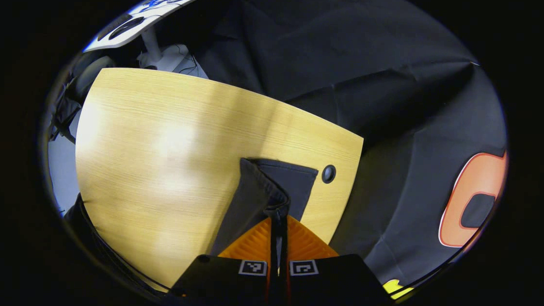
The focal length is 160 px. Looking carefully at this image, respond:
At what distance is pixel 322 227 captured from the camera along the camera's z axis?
45.6cm

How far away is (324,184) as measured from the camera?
16.57 inches

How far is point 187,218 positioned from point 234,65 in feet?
2.95

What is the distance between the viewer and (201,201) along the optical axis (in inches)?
11.23

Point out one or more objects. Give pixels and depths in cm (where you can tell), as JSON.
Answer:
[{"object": "jeans", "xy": [264, 191]}, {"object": "table", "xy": [167, 143], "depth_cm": 24.4}, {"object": "white stand", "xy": [157, 51]}]

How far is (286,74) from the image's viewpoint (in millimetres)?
610

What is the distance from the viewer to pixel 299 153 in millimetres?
364

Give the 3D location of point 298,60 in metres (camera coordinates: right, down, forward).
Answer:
(0.098, -0.411, 0.504)

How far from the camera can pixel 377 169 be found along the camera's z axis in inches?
15.17

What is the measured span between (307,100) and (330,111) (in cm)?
12.1

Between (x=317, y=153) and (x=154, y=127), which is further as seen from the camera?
(x=317, y=153)

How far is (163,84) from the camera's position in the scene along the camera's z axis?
0.22 m

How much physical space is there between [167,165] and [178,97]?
145mm

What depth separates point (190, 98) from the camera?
0.24 metres

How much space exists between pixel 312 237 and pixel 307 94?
66.7 cm

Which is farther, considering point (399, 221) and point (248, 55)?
point (248, 55)

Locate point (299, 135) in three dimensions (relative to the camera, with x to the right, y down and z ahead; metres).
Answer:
(0.063, -0.048, 0.355)
